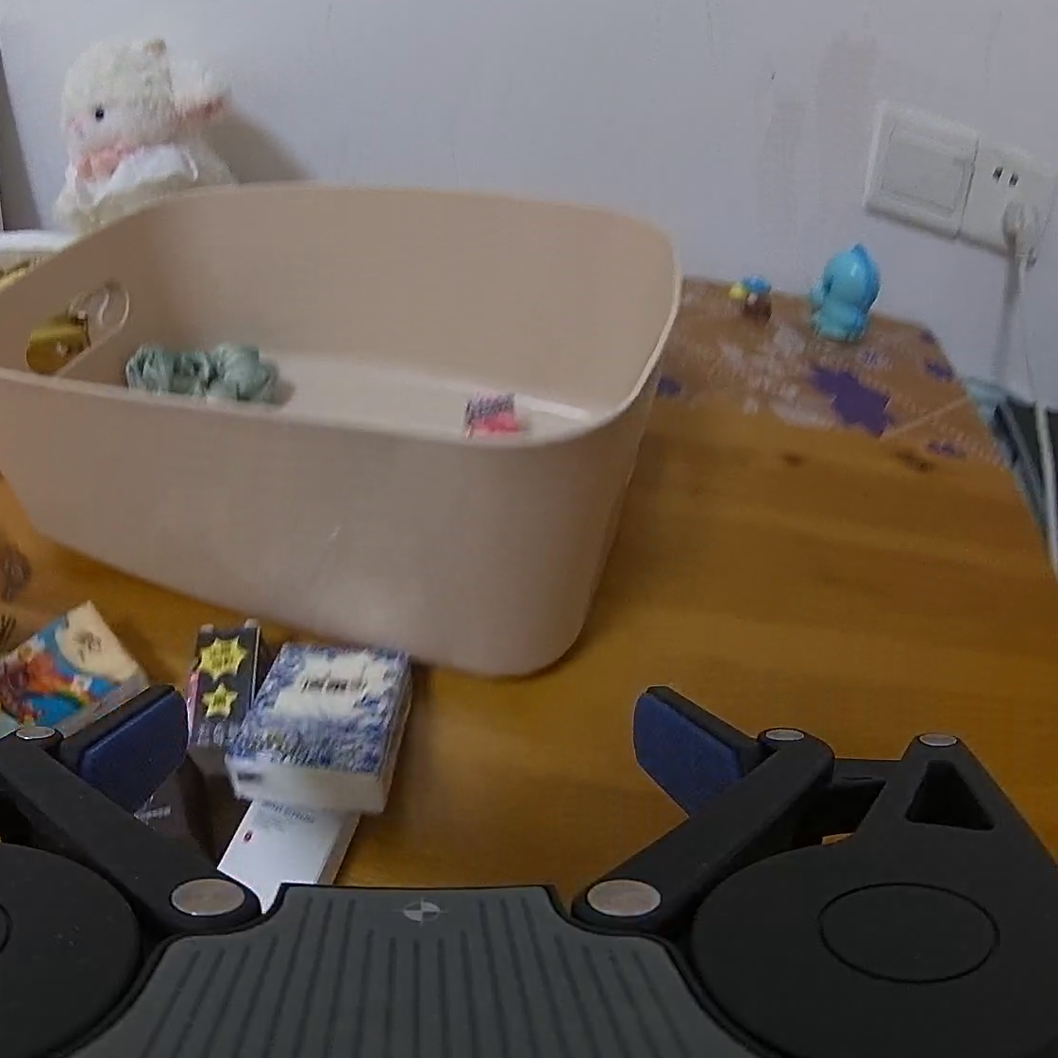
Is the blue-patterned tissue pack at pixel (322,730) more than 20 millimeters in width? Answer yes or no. Yes
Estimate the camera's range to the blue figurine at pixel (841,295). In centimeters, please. Depth: 42.4 centimeters.
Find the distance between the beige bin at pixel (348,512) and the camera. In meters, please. Somewhere near 0.200 meters.
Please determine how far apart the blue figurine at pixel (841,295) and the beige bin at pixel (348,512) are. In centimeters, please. I get 42.7 centimeters.
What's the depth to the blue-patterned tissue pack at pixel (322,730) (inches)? About 8.2 inches.
